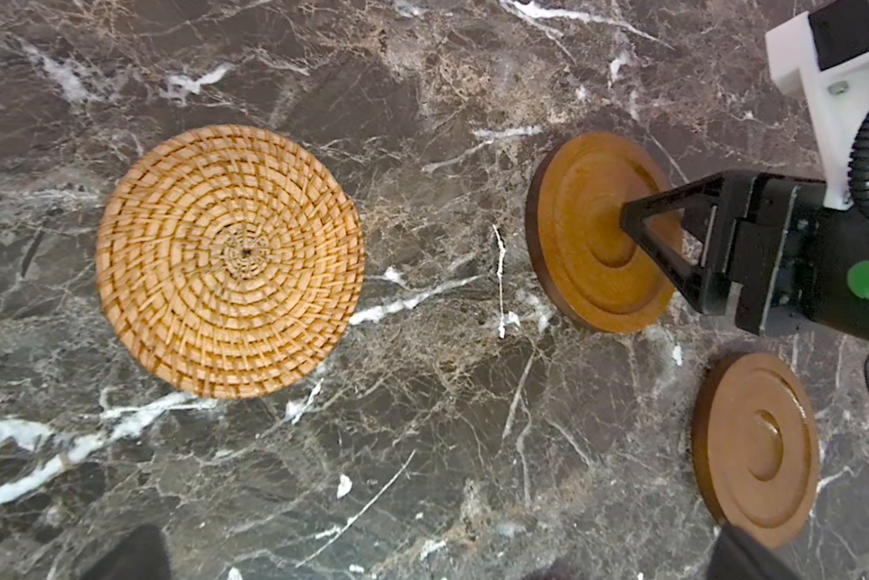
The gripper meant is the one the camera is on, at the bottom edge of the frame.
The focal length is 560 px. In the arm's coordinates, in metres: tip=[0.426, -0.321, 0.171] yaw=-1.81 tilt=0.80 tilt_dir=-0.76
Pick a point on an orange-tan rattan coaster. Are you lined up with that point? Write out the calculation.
Orange-tan rattan coaster: pixel (228, 235)
Where the gripper would land, going straight down: (251, 447)
Error right in the image ≈ -0.016 m
Error up in the image ≈ 0.081 m
Image right, in the arm's axes = (cos(yaw), sin(yaw)) = (cos(-1.81), sin(-1.81)) = (-0.237, -0.972)
Image up, in the arm's axes = (-sin(yaw), cos(yaw)) = (0.972, -0.237)
Move = error right × image right + error up × image up = -0.016 × (-0.237, -0.972) + 0.081 × (0.972, -0.237) = (0.083, -0.004) m
New position = tip + move = (0.426, -0.321) + (0.083, -0.004) = (0.509, -0.325) m
Distance to move = √(0.083² + (-0.004)²) = 0.083 m
Lined up (within 0.02 m)? 0.083 ≥ 0.02, so no
